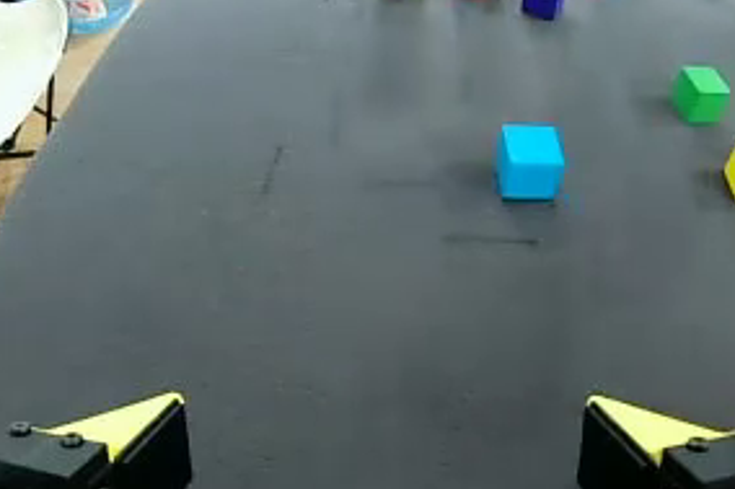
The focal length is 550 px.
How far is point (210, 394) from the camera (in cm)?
23.2
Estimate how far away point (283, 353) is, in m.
0.246
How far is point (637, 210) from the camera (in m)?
0.295
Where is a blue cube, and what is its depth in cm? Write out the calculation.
Location: (526, 156)
Endpoints: (530, 125), (530, 200)
Size in the image = 200 - 125 = 75 px
Actual size ≈ 4.2 cm
Depth = focal length * actual size / size in the image = 550 * 4.2 / 75 = 30.8 cm
